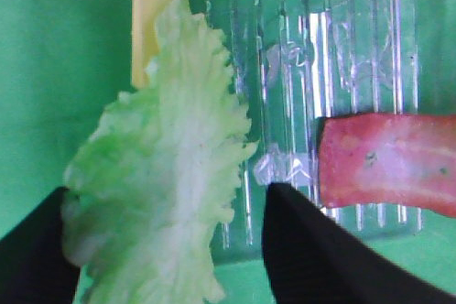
The slice is fixed in place; which horizontal direction should the lettuce be shifted to reach it? Right
Benchmarked against the slice, is the lettuce farther or closer from the viewer's standpoint? Closer
